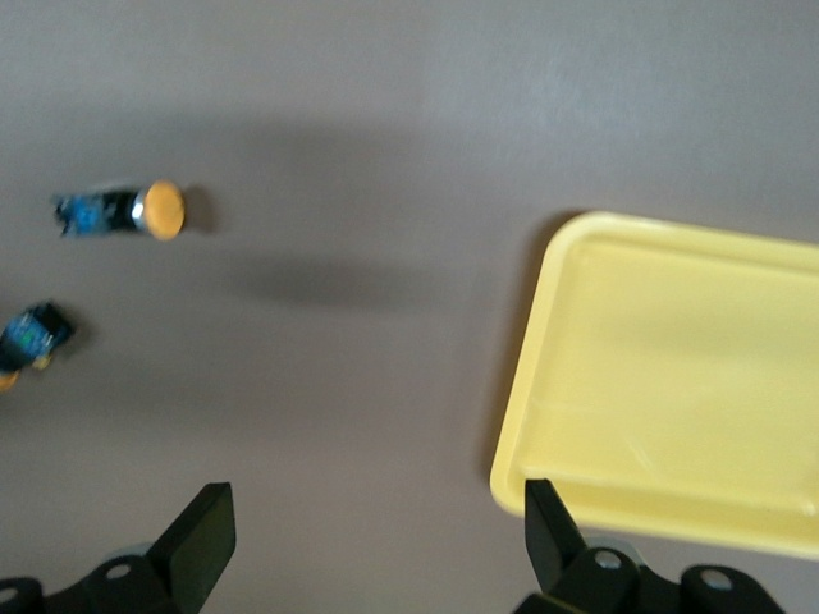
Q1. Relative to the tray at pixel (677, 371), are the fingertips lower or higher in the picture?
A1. lower

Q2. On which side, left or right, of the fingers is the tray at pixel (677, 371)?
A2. right

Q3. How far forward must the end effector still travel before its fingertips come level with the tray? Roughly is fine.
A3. 237 mm

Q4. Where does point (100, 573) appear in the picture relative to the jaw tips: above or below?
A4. below

